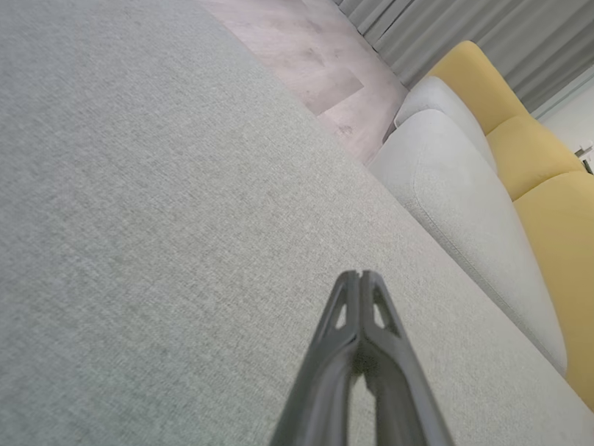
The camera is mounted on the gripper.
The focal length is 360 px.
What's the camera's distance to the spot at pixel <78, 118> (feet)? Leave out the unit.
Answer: 0.6
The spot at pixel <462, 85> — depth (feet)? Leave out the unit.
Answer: 8.2
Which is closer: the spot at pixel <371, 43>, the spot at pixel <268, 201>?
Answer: spot at pixel <268, 201>
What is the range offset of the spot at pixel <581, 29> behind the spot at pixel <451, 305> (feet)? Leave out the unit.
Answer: 7.8
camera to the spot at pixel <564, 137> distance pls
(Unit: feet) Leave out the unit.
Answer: 7.3
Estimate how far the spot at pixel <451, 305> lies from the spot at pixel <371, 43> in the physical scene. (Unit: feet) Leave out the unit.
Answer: 11.5
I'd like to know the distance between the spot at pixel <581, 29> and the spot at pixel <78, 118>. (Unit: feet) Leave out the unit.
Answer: 12.6
